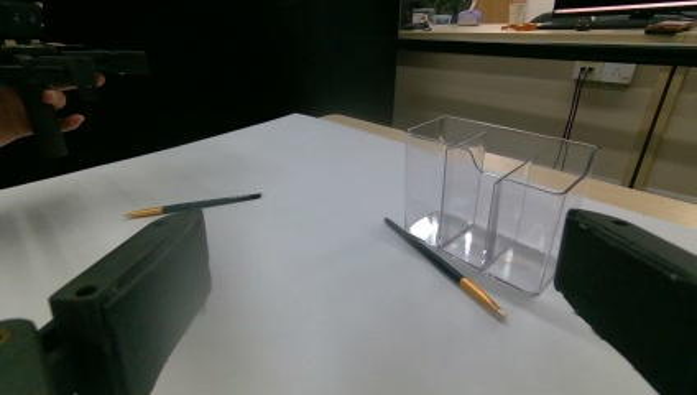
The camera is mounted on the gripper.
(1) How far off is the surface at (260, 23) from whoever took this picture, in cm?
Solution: ~102.8 cm
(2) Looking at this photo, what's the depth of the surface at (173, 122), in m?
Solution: ~0.936 m
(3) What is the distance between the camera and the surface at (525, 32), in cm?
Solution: ~138.5 cm
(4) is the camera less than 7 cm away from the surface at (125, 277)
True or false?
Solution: true
